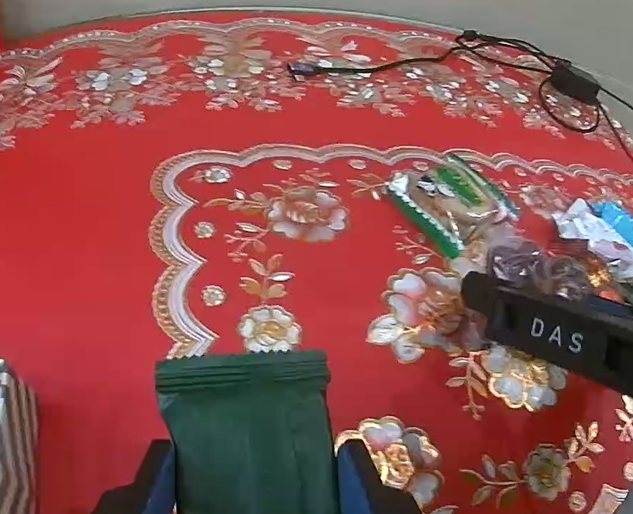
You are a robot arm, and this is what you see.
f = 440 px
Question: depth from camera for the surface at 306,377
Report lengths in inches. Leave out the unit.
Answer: 5.0

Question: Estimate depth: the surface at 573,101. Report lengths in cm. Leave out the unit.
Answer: 50.9

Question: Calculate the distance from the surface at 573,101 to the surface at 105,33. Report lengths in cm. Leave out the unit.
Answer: 58.8

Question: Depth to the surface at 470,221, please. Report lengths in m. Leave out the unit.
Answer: 0.252

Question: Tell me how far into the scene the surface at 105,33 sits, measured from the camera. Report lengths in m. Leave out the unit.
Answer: 0.414

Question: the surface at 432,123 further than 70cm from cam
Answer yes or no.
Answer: no

